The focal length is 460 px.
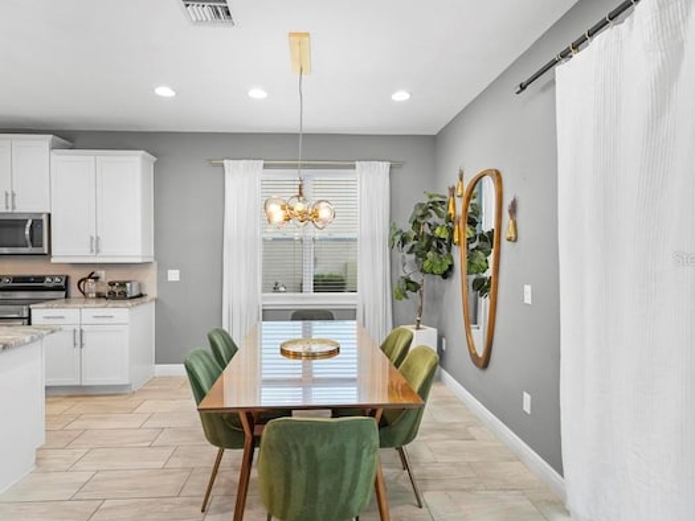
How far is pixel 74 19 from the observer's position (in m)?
2.55

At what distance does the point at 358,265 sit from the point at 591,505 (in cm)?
329

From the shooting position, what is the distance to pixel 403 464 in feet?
9.34

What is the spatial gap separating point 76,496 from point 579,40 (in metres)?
3.59

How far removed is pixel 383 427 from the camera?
7.99 feet

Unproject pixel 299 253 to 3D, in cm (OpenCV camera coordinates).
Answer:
(-54, -8, 514)

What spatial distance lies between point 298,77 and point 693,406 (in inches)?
120

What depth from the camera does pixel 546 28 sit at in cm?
275

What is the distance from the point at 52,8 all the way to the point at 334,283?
3496 millimetres

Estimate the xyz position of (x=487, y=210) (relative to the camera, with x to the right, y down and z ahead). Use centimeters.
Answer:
(111, -40, 372)

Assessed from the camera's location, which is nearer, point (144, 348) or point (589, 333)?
point (589, 333)

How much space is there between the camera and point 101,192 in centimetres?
446

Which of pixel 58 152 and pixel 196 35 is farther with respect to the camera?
pixel 58 152

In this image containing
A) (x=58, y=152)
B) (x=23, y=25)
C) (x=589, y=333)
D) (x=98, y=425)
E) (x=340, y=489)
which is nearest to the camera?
(x=340, y=489)

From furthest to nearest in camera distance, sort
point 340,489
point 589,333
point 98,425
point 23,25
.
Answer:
point 98,425 → point 23,25 → point 589,333 → point 340,489

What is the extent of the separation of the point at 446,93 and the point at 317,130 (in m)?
1.57

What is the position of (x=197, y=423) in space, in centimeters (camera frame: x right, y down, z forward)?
(-119, 130, 361)

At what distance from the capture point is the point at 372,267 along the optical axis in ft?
16.5

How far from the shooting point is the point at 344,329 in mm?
3594

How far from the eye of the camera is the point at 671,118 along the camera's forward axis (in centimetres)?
167

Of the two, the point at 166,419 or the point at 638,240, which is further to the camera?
the point at 166,419

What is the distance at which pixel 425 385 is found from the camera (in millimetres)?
2344

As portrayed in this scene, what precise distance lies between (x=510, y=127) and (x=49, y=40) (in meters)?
3.08
